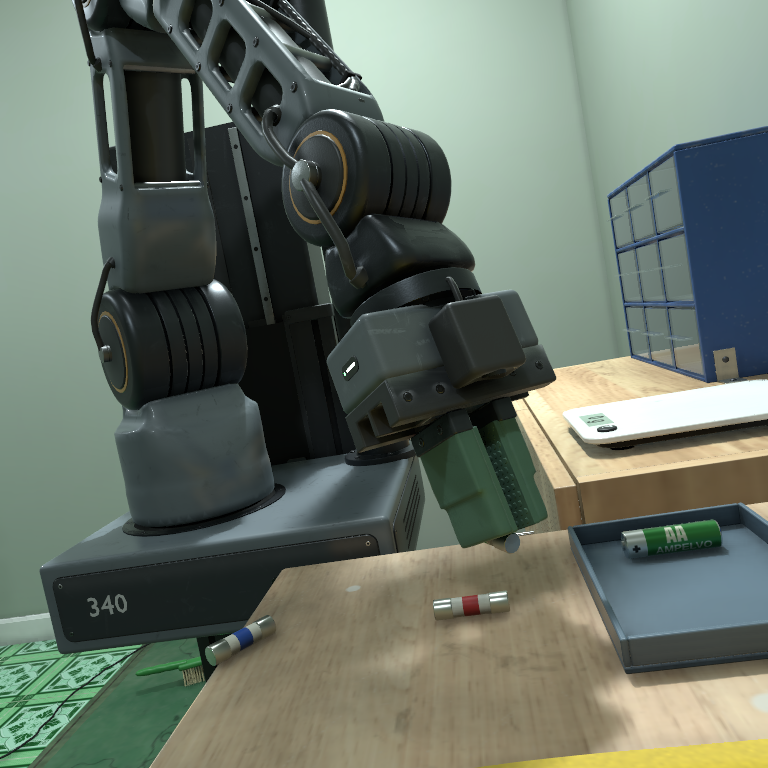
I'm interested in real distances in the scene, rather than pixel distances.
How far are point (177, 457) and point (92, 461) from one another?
2.079 metres

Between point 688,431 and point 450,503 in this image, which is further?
point 688,431

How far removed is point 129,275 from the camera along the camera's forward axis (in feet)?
1.966

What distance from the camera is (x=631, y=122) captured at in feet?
5.401

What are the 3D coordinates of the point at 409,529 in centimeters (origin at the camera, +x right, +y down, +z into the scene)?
(2.4, 13.5, 63.9)

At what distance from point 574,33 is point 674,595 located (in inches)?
84.64

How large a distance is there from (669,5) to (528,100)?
917 mm

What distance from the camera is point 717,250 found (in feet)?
2.796

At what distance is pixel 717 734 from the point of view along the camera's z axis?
0.230 meters

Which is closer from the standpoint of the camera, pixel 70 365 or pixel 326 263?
pixel 326 263

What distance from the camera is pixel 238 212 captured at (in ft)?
2.684

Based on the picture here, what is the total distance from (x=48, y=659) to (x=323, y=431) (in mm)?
2108

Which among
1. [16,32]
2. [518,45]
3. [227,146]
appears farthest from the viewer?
[16,32]

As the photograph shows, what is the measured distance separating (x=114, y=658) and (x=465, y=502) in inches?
92.58

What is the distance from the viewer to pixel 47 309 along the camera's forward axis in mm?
2432

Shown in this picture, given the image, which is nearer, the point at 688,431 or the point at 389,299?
the point at 389,299

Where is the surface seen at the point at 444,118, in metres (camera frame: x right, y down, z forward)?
(0.194, -0.852, 2.204)

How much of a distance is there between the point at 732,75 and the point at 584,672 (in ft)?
3.568

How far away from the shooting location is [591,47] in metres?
1.905

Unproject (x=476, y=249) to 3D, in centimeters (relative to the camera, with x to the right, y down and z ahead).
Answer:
(30.2, -43.9, 224.1)

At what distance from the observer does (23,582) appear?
2.569 meters

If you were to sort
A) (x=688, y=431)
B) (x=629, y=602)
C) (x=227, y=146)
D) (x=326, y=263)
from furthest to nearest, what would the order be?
(x=227, y=146) > (x=688, y=431) > (x=326, y=263) > (x=629, y=602)

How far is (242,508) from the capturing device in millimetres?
640
